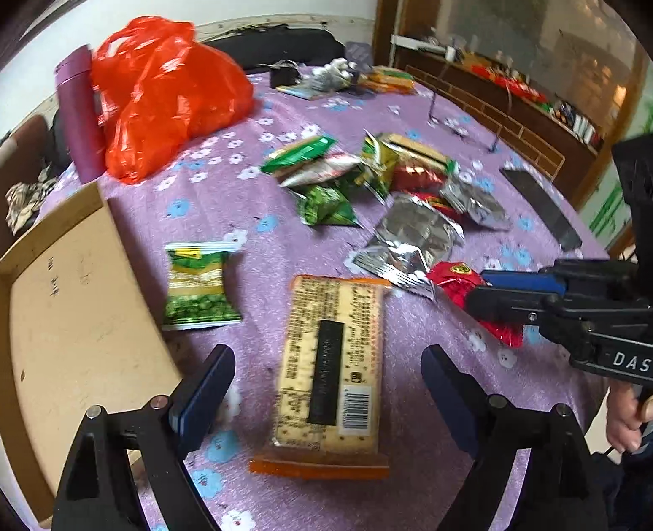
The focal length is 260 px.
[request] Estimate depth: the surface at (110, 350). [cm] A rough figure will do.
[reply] around 13 cm
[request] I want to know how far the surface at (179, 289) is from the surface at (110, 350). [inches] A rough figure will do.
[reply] around 3 in
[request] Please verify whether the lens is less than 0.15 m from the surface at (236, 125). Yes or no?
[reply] no
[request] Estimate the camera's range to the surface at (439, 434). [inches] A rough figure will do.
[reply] around 5 in
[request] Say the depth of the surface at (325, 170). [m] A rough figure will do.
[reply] around 0.19 m
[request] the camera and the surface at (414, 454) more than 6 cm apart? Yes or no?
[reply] yes
